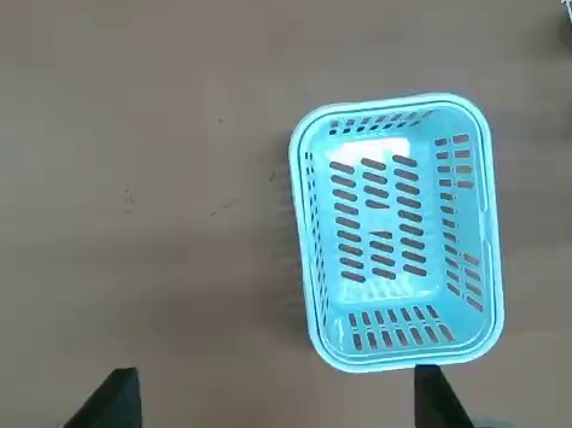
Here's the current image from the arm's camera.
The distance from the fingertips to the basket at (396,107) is 352 mm.
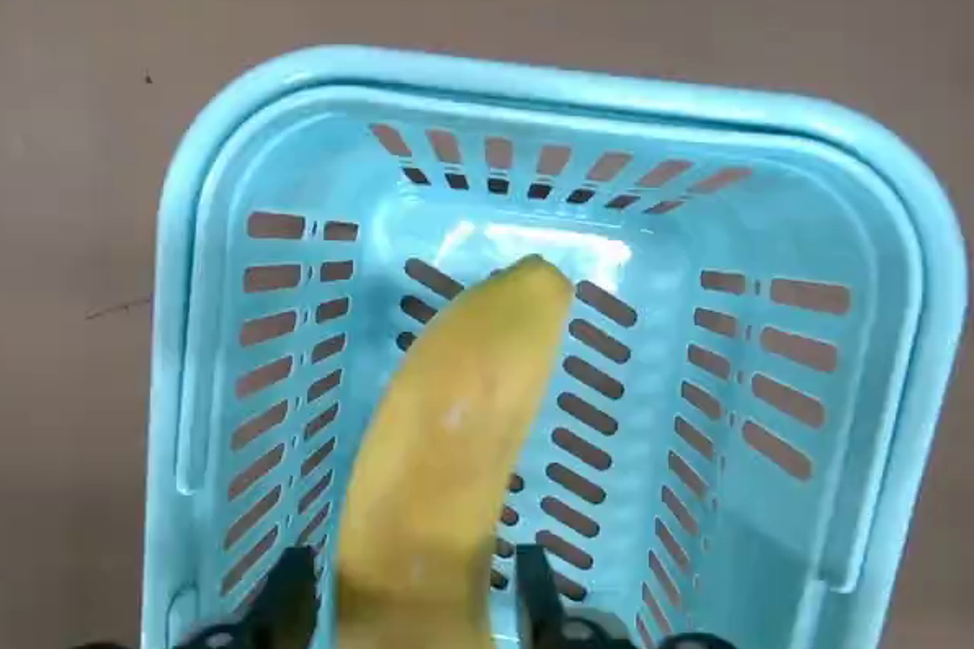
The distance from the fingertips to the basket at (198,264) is 96 mm.
